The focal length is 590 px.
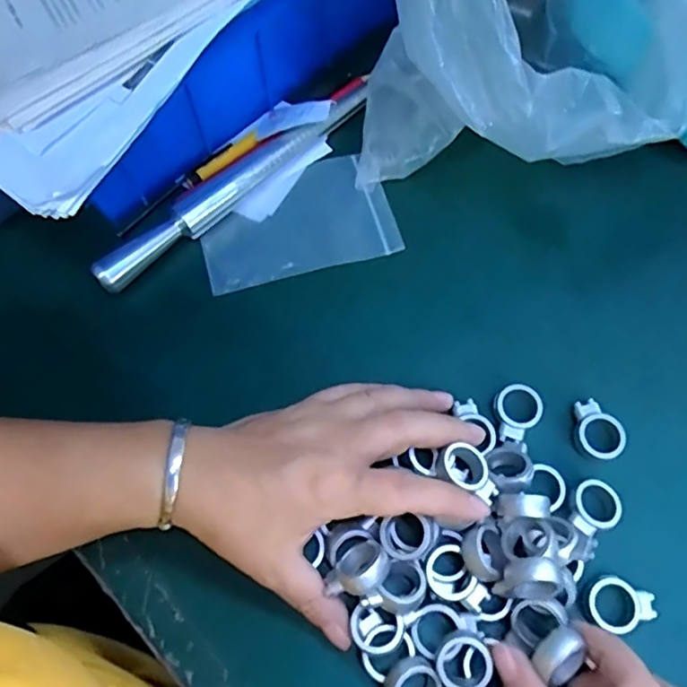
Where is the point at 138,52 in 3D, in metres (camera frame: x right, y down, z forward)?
(-0.104, -0.147, 0.301)

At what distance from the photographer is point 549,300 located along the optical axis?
1.205 ft

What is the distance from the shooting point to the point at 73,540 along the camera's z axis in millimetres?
294

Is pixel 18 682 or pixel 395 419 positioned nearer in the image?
pixel 18 682

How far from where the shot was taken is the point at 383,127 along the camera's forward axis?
1.300ft

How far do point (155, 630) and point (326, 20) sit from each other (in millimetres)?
381

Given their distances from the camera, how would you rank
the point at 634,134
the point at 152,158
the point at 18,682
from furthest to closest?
1. the point at 152,158
2. the point at 634,134
3. the point at 18,682

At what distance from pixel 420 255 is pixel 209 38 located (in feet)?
0.562

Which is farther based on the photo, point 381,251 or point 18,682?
point 381,251

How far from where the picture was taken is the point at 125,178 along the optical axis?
36.9cm

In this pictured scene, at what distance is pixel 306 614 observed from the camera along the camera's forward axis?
290mm

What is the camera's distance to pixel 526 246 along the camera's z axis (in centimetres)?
37.7

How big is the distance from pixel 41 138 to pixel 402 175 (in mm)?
212

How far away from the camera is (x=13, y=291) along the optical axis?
38.5 cm

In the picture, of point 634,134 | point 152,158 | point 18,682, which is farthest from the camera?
point 152,158

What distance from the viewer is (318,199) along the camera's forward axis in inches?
15.33

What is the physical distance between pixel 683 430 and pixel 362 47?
330mm

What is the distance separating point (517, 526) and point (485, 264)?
6.32 inches

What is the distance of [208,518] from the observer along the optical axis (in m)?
0.276

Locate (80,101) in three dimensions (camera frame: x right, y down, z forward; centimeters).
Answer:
(-13.4, -12.3, 30.2)

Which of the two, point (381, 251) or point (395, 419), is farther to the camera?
point (381, 251)

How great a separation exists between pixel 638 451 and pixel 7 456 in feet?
1.085

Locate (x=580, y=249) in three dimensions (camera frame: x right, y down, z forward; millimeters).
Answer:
(151, -59, 377)
